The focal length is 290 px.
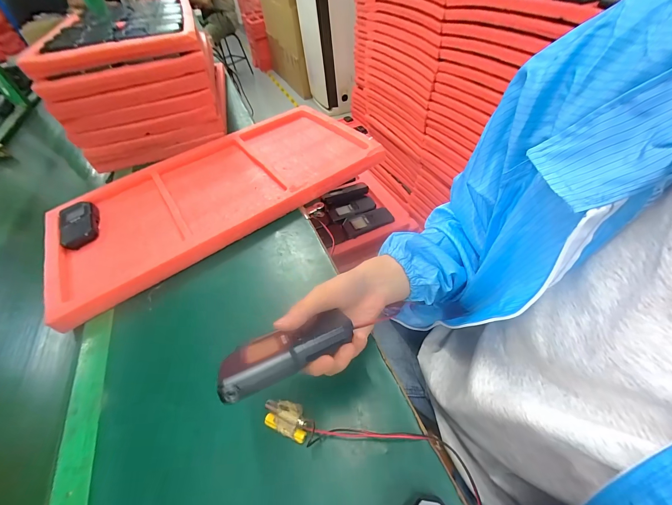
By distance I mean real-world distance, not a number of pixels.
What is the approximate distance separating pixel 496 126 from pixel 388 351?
16.44 inches

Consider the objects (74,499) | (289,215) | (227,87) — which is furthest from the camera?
(227,87)

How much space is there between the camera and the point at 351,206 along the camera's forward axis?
674mm

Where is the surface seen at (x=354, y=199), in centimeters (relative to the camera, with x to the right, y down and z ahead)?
(4.5, -12.8, 69.8)

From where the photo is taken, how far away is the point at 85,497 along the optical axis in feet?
0.89

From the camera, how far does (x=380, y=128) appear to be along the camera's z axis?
4.733ft

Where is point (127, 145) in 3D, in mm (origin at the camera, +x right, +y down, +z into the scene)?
(-446, -228, 617)

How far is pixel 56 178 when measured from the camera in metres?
1.16

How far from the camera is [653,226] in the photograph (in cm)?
16.9

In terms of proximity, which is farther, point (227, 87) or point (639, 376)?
point (227, 87)

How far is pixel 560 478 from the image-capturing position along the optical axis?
0.807 feet

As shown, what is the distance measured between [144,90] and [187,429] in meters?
0.60

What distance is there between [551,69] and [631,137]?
3.18 inches

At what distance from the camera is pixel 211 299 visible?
0.40m

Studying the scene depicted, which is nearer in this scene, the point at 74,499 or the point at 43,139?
the point at 74,499

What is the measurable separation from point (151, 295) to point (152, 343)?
7.9 centimetres

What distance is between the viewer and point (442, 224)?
1.244 ft

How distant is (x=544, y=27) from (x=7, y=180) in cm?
176.3

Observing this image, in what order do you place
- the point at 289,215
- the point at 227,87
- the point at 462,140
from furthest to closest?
the point at 462,140
the point at 227,87
the point at 289,215

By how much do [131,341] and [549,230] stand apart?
0.47 metres

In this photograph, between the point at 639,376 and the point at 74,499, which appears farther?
the point at 74,499

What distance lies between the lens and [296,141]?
0.63 metres

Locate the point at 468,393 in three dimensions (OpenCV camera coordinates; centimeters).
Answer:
(14.4, 15.4, 31.6)
